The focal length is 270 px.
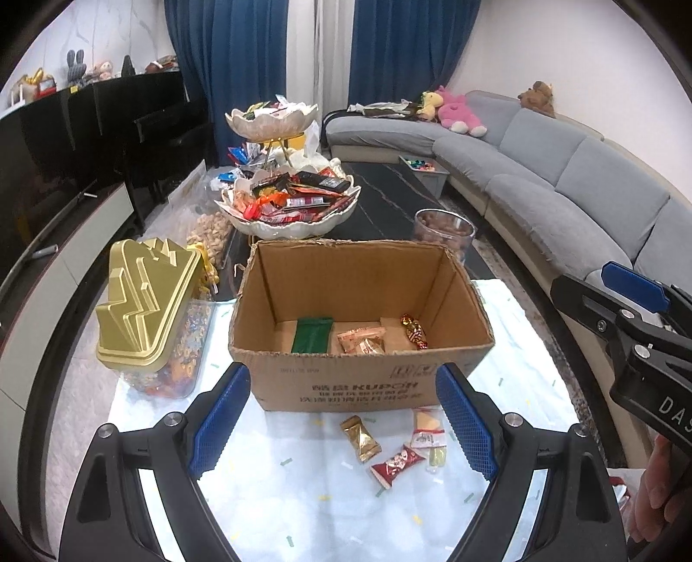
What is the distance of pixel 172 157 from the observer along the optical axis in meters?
1.42

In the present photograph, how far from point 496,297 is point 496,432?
0.46 m

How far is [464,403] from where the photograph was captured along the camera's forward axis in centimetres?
8.3

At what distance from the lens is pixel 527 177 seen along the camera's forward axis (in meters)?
1.14

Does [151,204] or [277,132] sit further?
[151,204]

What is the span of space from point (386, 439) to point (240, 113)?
0.67 metres

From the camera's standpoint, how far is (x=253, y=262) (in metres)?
0.28

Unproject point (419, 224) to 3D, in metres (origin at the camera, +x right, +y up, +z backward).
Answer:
(0.111, 0.100, -0.365)

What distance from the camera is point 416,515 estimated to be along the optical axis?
21.5 centimetres

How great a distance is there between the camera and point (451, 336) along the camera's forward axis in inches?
11.86

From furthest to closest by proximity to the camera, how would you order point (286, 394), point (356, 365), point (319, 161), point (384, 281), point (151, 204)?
point (151, 204)
point (319, 161)
point (384, 281)
point (286, 394)
point (356, 365)

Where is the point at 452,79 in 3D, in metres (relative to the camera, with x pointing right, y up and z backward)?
(1.132, 2.216, -1.901)

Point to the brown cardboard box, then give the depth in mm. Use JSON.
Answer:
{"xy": [359, 381], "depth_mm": 231}

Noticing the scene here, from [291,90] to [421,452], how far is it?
8.427 ft

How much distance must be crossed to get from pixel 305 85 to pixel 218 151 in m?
1.03

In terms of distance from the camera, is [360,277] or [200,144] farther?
[200,144]

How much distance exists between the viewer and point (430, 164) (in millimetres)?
1636

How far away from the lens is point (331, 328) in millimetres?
374
